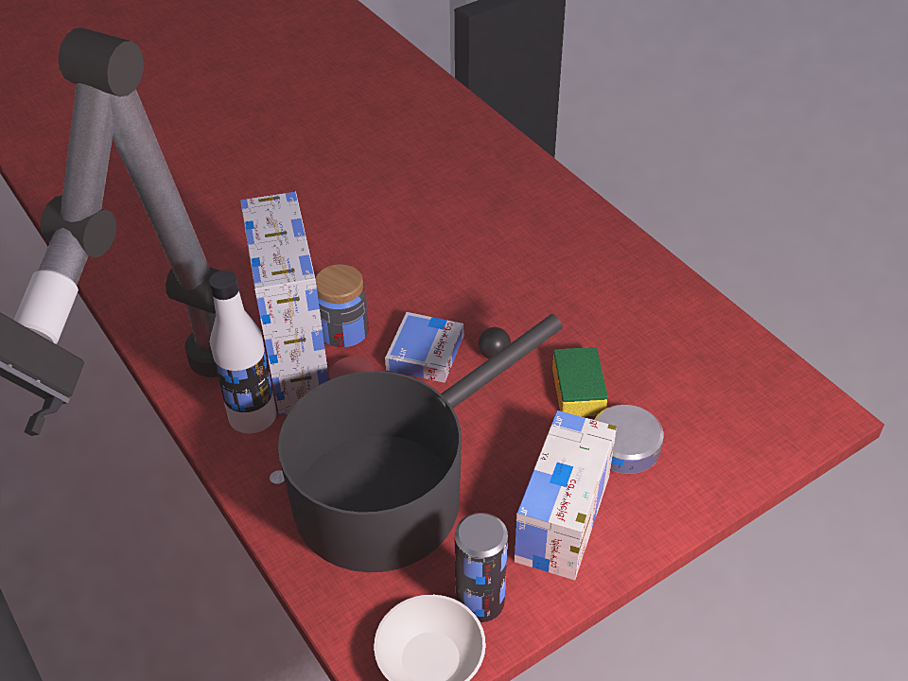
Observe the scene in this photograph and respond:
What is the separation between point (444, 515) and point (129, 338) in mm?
535

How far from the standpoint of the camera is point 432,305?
151.4 centimetres

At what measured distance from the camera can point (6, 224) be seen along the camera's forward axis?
289.7 centimetres

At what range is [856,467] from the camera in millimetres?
2325

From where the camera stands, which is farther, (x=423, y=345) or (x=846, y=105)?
(x=846, y=105)

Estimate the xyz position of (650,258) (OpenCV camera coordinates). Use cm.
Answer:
(28.0, -11.7, 157.7)

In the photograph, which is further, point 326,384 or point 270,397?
point 270,397

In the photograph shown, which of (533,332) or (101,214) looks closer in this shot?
(101,214)

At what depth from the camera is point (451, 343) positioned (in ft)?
4.690

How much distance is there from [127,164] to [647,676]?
1350 mm

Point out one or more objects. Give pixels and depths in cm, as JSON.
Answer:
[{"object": "bottle", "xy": [239, 358], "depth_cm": 126.6}, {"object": "box", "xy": [425, 347], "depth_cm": 142.5}]

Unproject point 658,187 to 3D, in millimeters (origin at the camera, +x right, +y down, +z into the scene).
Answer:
(552, -411, 2980)

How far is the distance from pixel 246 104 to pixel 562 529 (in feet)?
3.361

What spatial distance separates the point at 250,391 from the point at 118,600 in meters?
1.008

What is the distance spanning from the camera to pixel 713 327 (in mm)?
1481

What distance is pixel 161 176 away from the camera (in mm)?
1180

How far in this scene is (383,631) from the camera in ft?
3.750

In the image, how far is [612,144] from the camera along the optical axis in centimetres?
311.7
